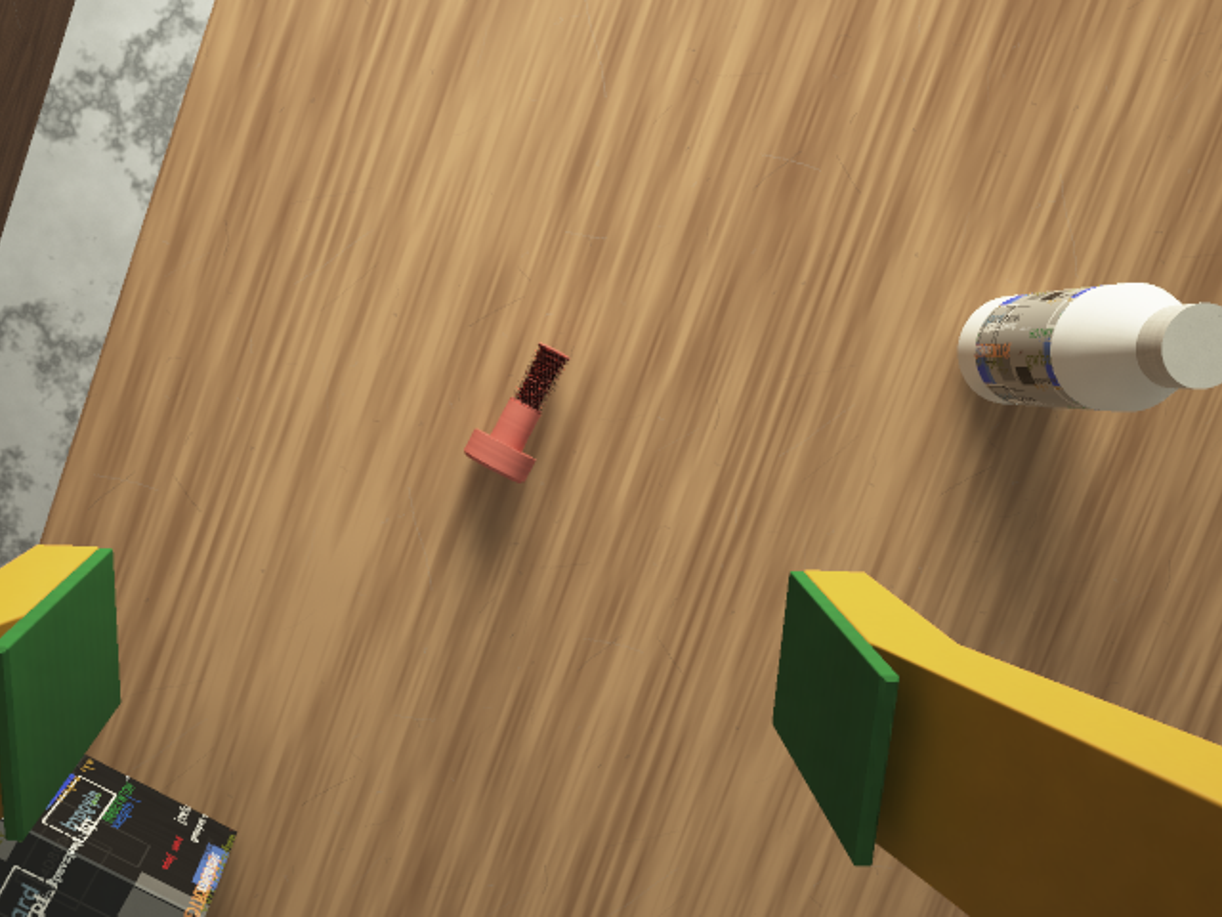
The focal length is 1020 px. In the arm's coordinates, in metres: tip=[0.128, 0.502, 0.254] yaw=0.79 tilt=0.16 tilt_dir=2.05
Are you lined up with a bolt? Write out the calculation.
Bolt: at (518, 421)
Where the gripper would land: (427, 446)
Offset right in the picture ≈ 0.039 m
Offset up in the picture ≈ 0.015 m
Picture right, in the arm's axes = (cos(yaw), sin(yaw)) = (cos(0.79), sin(0.79)) = (0.704, 0.710)
Picture up, in the arm's axes = (-sin(yaw), cos(yaw)) = (-0.710, 0.704)
Move = offset right · picture right + offset up · picture up = 0.039 · (0.704, 0.710) + 0.015 · (-0.710, 0.704) = (0.017, 0.038) m
Target = tip + move = (0.128, 0.502) + (0.017, 0.038) = (0.145, 0.540) m
Length of the move = √(0.017² + 0.038²) = 0.042 m
Lined up (within 0.02 m)? 0.042 ≥ 0.02, so no
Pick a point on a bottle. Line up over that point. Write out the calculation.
Bottle: at (1096, 348)
Where the gripper would land: (427, 446)
Offset right in the picture ≈ 0.248 m
Offset up in the picture ≈ 0.052 m
Picture right, in the arm's axes = (cos(yaw), sin(yaw)) = (cos(0.79), sin(0.79)) = (0.704, 0.710)
Picture up, in the arm's axes = (-sin(yaw), cos(yaw)) = (-0.710, 0.704)
Move = offset right · picture right + offset up · picture up = 0.248 · (0.704, 0.710) + 0.052 · (-0.710, 0.704) = (0.138, 0.213) m
Target = tip + move = (0.128, 0.502) + (0.138, 0.213) = (0.266, 0.715) m
Length of the move = √(0.138² + 0.213²) = 0.254 m
Lined up before the move (within 0.02 m)? 0.254 ≥ 0.02, so no
